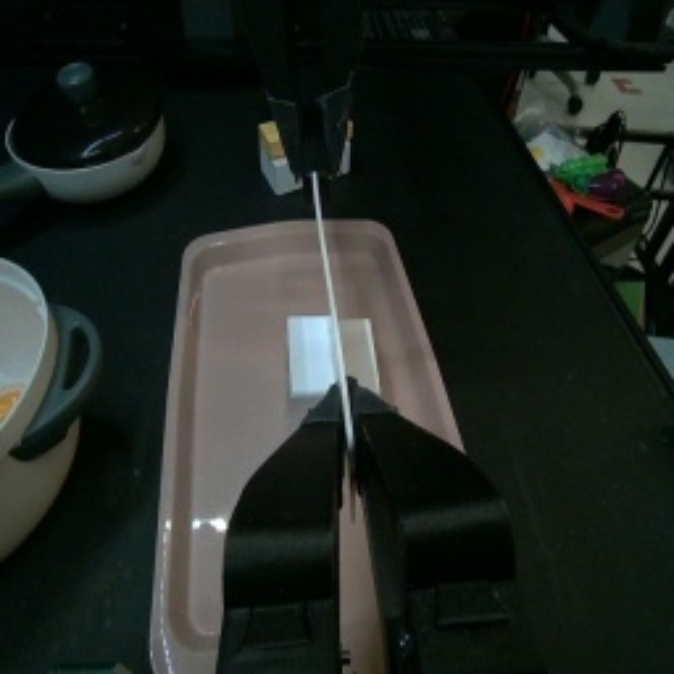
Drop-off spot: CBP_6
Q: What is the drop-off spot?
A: CBP_6
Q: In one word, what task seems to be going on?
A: Handover
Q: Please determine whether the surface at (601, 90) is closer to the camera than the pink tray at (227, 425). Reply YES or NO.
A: NO.
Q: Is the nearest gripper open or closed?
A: It is closed around a thin white object.
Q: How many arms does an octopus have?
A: Eight arms
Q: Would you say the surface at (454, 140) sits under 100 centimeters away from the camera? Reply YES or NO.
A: YES.
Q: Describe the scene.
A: A black gripper in the foreground and another black gripper at the far side meet at a long, thin white object above a pink tray. A pale rectangular block sits in the tray on a dark table. To the left are a light-coloured pot with a dark lid and part of another pot with a grey handle.
